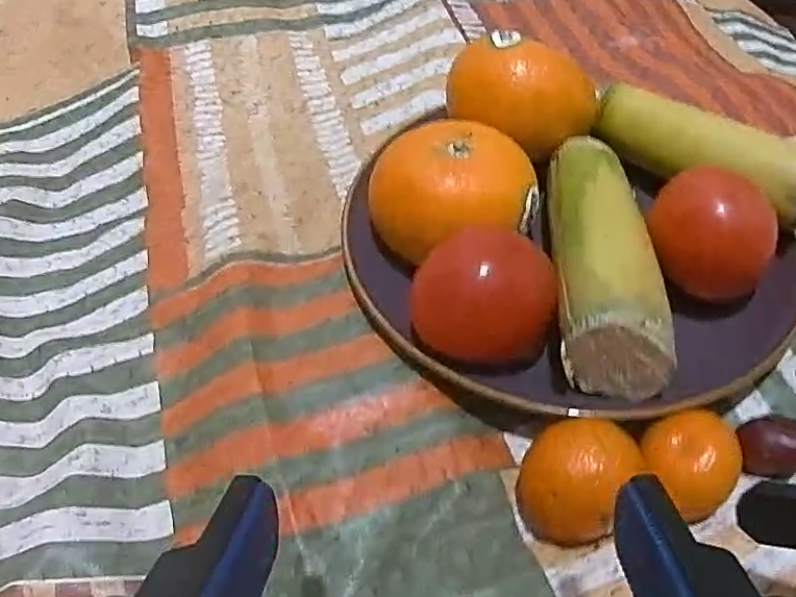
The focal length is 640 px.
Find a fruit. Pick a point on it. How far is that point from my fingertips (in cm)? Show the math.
Where the fingertips would meet: pixel (449, 489), depth ≈ 13.1 cm
Fruit: pixel (444, 179), depth ≈ 22.1 cm
Ahead = object depth - fingertip depth = 22.1 - 13.1 = 9.0 cm
Right of the fingertips ≈ -0.2 cm
Down from the fingertips ≈ -8.5 cm
Straight-line distance = sqrt(ahead^2 + right^2 + down^2) = sqrt(9.0^2 + (-0.2)^2 + (-8.5)^2) = 12.4 cm
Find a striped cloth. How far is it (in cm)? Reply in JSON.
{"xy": [79, 302], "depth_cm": 24.4}
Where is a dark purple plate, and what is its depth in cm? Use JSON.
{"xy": [727, 344], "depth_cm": 21.6}
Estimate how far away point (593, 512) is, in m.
0.172
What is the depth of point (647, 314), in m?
0.182
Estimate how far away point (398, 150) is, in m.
0.229
